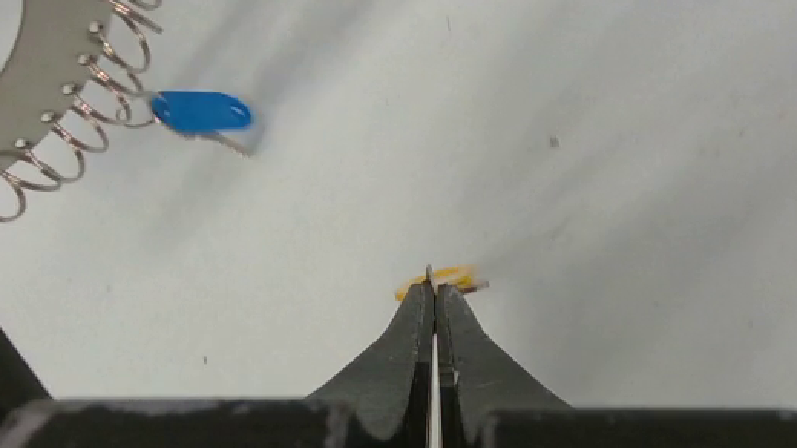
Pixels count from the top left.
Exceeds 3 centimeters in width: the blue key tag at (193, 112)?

No

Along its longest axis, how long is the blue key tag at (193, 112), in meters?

0.045

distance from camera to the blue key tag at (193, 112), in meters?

0.266

